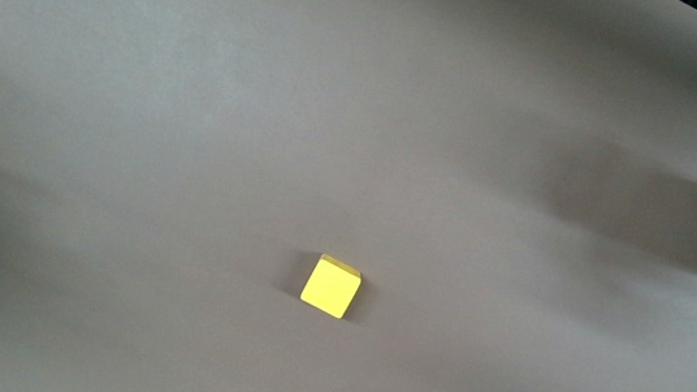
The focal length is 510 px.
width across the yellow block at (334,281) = 4.9 cm
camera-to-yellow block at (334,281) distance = 53.2 cm
